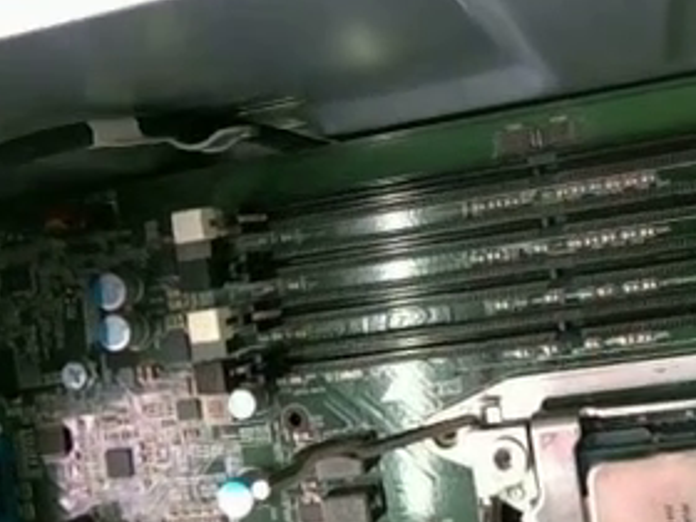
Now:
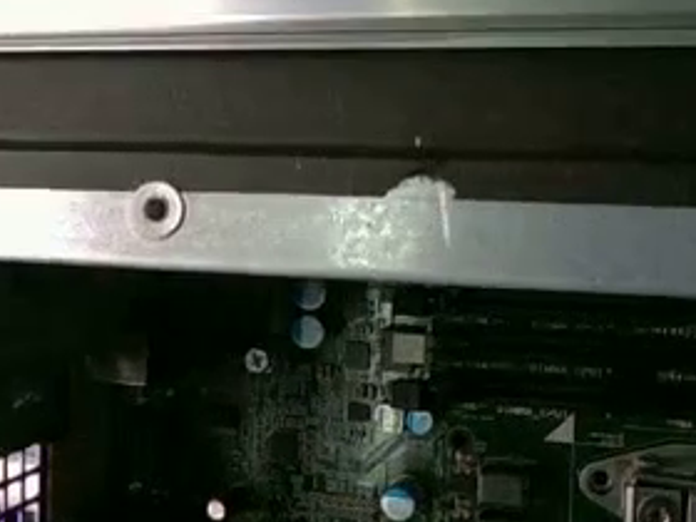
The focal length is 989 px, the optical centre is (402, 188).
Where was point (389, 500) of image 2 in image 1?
[225, 496]
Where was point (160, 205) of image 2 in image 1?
out of view
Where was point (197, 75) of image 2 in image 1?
moved
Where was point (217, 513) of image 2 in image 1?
out of view
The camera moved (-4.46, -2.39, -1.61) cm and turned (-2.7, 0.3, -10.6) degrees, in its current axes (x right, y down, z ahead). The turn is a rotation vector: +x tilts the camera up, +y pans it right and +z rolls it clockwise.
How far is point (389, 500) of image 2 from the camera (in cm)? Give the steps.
In image 1: (225, 496)
Lens distortion: small
With the camera's turn undone = (225, 496) rotated by (2.7, -0.3, 10.6) degrees = (173, 409)
Shift in x = 173 - 389 = -216 px
Pixels from centre = 173 - 402 = -229 px
Depth = (focal length · move right - pixels from centre · move ahead) / shift = (989 · (-4.46) - (-229) · (-1.61)) / (-216) = (-4410.94 - 368.69) / (-216) = -4779.63 / (-216) = 22.1 cm
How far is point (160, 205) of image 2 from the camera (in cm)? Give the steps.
In image 1: out of view, so can't triangulate
Depth ≈ 8.3 cm
